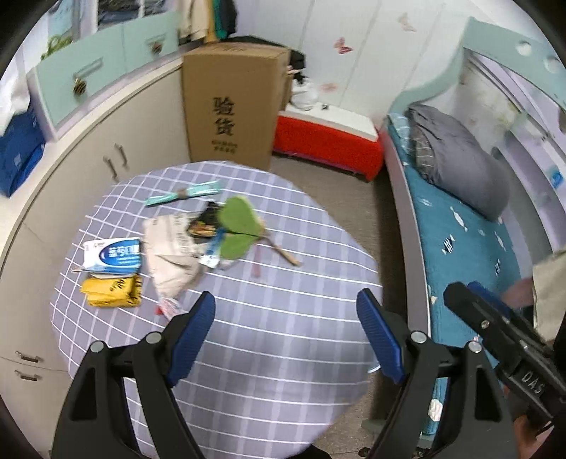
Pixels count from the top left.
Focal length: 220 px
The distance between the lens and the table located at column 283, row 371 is 252 mm.
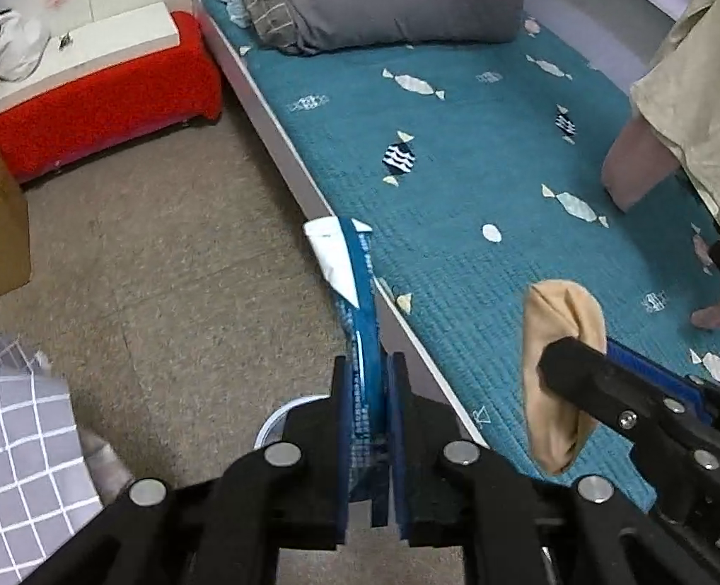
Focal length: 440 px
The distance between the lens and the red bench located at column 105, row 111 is 1090 mm.
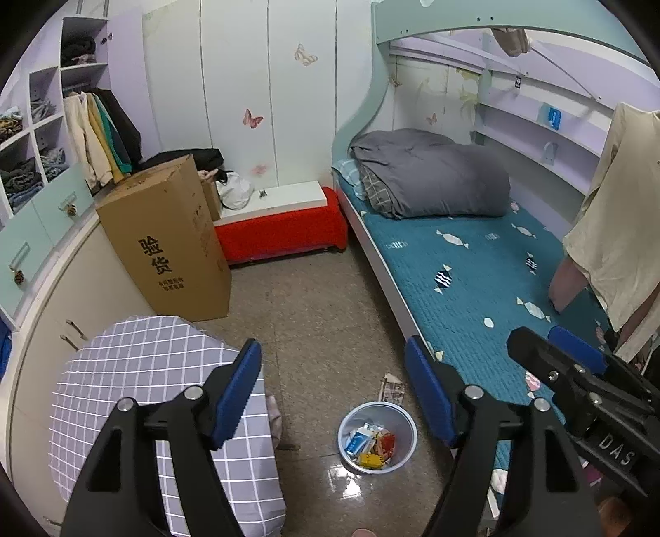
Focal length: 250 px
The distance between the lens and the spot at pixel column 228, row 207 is 1389 mm.
